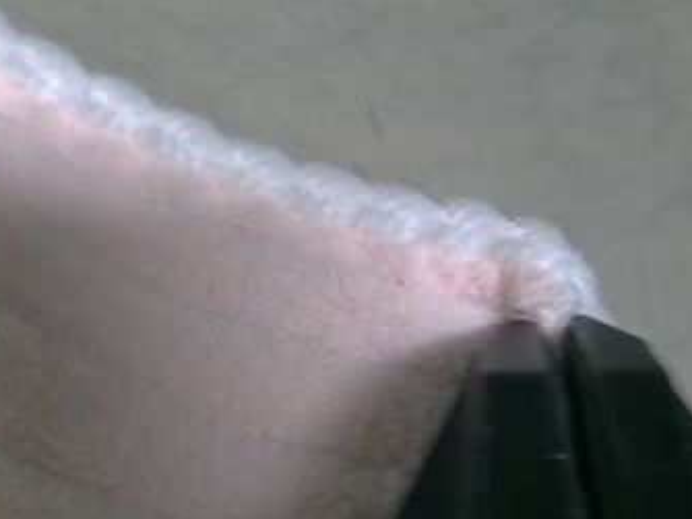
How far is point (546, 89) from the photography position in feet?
0.420

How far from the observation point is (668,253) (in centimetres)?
11.6

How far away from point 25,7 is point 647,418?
0.098 m

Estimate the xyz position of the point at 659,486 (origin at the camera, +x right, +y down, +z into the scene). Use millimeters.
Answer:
(26, 19, 64)

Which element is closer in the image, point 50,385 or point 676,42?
point 50,385

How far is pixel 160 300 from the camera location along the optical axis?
0.098m

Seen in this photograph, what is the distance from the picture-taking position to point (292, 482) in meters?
0.087

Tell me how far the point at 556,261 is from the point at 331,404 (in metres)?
0.033

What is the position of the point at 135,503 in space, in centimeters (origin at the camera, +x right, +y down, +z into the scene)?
(-2.0, 2.4, 8.3)

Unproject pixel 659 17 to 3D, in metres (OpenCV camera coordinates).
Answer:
(0.058, -0.045, 0.144)

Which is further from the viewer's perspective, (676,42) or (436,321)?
(676,42)

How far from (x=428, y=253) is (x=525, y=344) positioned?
24 millimetres

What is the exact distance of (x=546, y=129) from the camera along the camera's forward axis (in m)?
0.123

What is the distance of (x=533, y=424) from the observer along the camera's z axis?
0.231 ft

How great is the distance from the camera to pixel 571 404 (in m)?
0.075

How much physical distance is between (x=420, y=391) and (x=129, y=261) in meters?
0.037

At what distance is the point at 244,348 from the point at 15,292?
26 millimetres

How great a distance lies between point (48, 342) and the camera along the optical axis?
9.4cm

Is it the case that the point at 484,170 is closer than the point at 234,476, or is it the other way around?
the point at 234,476

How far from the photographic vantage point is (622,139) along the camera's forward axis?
125 mm
